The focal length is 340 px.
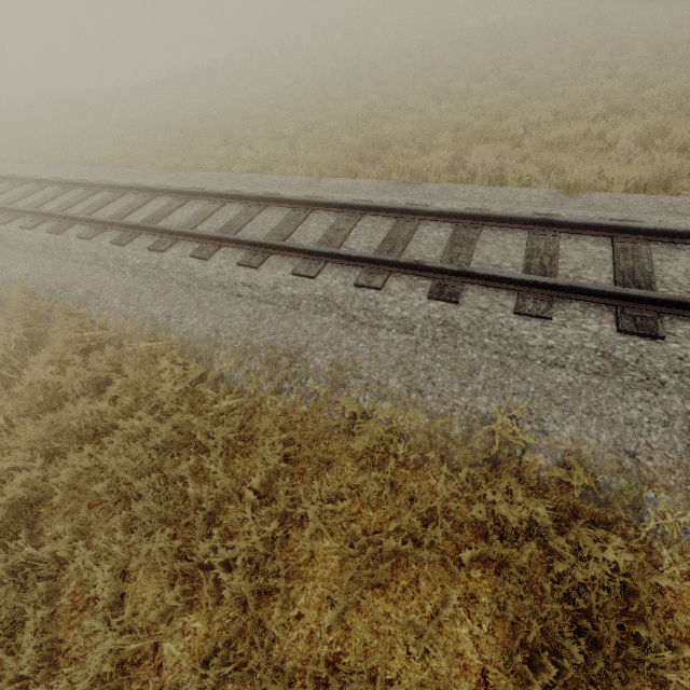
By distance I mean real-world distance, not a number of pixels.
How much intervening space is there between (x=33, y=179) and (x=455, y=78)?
14.8m

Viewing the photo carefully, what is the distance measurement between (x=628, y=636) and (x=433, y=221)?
18.2ft

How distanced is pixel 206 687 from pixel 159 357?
3.73 metres

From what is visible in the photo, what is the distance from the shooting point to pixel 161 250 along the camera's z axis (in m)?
6.45

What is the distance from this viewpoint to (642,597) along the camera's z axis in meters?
2.55

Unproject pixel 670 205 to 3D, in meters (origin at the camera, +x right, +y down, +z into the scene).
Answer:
(5.34, -2.29, 5.67)

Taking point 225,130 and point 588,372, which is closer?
point 588,372

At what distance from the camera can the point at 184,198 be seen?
7.93 m

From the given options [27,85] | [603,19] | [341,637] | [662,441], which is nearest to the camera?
[341,637]

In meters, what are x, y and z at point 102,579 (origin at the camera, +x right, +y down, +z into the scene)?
(-2.24, 2.17, 3.19)

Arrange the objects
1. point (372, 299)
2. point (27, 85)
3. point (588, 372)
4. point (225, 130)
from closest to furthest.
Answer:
point (588, 372)
point (372, 299)
point (225, 130)
point (27, 85)

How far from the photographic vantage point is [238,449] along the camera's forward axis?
4156mm

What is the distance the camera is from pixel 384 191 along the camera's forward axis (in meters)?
7.36

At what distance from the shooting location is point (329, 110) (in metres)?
12.1

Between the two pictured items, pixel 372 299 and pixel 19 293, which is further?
pixel 19 293

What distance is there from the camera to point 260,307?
524 cm

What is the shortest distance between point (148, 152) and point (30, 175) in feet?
12.1

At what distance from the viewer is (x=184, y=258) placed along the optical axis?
6.23m

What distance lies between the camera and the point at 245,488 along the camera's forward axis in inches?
140

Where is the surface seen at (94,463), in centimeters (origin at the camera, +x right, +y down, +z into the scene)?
(-279, 131, 384)

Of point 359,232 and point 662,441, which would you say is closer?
point 662,441
